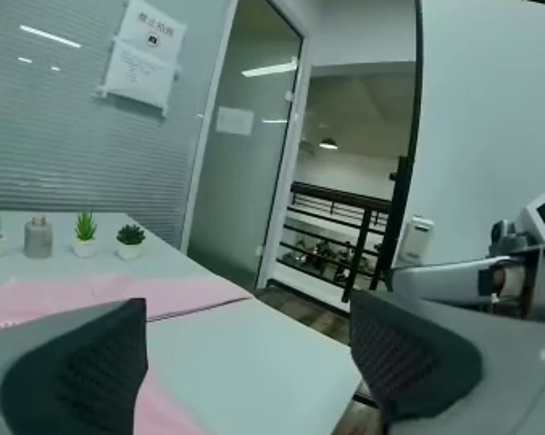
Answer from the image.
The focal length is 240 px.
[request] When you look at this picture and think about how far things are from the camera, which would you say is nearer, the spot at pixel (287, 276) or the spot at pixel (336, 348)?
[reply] The spot at pixel (336, 348) sits closer.
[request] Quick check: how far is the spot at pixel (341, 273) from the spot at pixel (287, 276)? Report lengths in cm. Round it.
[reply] ~51 centimetres
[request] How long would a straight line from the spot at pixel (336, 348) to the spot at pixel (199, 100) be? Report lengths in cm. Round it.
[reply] Roughly 126 centimetres in a straight line.
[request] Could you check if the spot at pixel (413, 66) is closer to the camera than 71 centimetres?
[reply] no
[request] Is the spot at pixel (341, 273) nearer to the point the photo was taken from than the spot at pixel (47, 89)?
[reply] no
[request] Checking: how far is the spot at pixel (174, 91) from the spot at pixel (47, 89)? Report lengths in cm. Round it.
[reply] It comes to 59 centimetres.
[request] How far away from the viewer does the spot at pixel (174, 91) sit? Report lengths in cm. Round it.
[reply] I'd estimate 104 centimetres.
